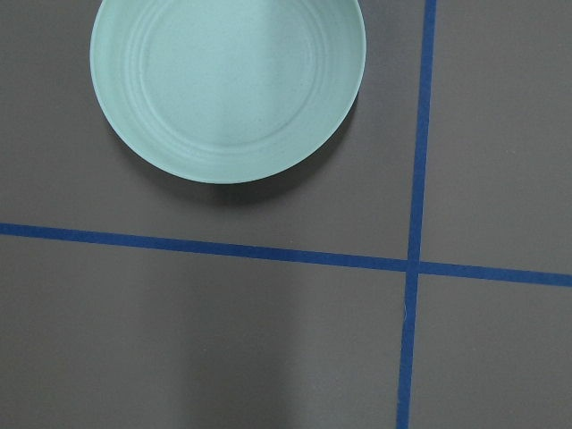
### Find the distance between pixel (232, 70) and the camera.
35.0 centimetres

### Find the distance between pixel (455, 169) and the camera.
34.8 centimetres

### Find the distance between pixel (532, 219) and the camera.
34.3 centimetres

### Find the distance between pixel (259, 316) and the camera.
34.8 centimetres

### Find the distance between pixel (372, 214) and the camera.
34.8 centimetres

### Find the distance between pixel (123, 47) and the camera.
33.7 centimetres

